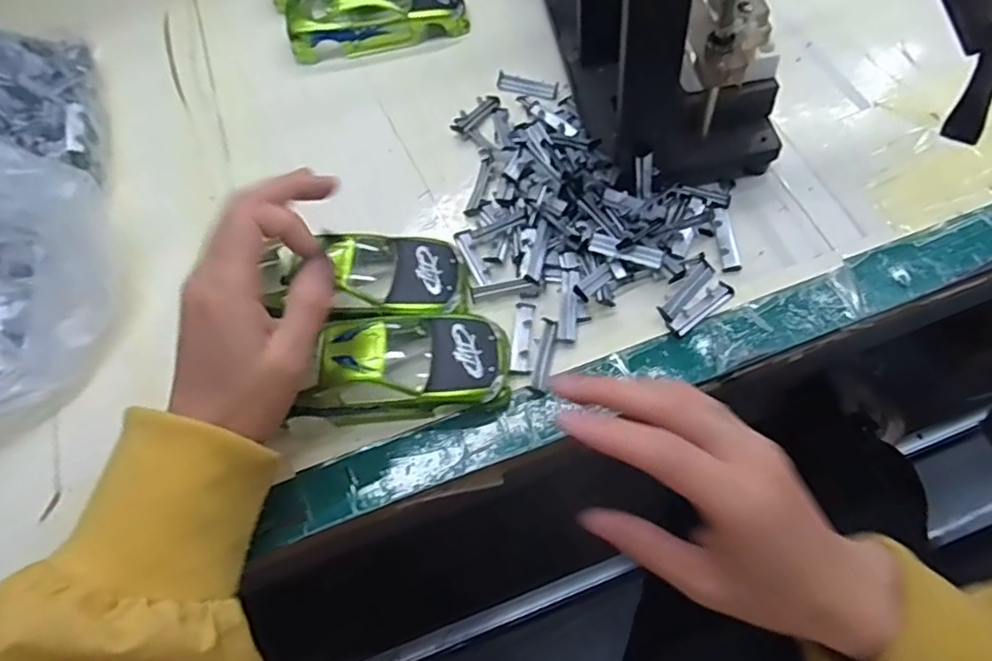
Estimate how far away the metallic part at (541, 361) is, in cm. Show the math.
Edges: (551, 321), (536, 395)
Actual size ≈ 4.0 cm
Apparent size = sqrt((551 - 536)^2 + (395 - 321)^2) = 76 px
Focal length ≈ 640 px
Depth = focal length * actual size / apparent size = 640 * 4.0 / 76 = 33.7 cm
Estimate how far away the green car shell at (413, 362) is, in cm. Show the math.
Edges: (301, 392), (507, 386)
Actual size ≈ 10.5 cm
Apparent size = sqrt((507 - 301)^2 + (392 - 386)^2) = 206 px
Depth = focal length * actual size / apparent size = 640 * 10.5 / 206 = 32.6 cm
